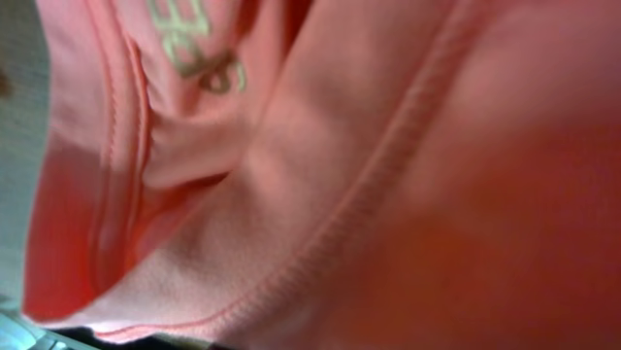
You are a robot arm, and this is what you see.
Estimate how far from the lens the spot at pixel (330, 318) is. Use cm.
7.5 centimeters
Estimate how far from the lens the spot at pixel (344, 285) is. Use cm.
7.3 centimeters
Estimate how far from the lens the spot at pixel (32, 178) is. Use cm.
11.5 centimeters
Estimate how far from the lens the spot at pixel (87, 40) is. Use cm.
6.6 centimeters
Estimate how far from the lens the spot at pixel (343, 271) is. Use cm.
7.2 centimeters
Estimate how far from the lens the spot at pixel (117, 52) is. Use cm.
6.6 centimeters
